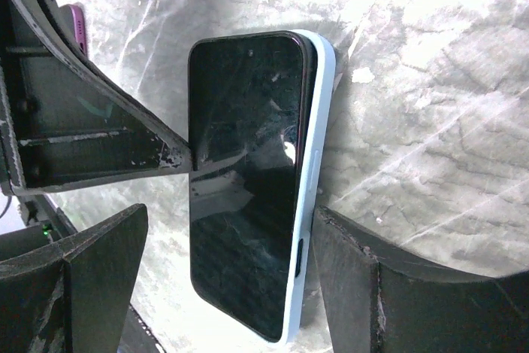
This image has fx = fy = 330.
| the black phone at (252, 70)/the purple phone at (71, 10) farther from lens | The purple phone |
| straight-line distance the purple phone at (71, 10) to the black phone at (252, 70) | 216 mm |
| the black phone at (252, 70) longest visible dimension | 144 mm |
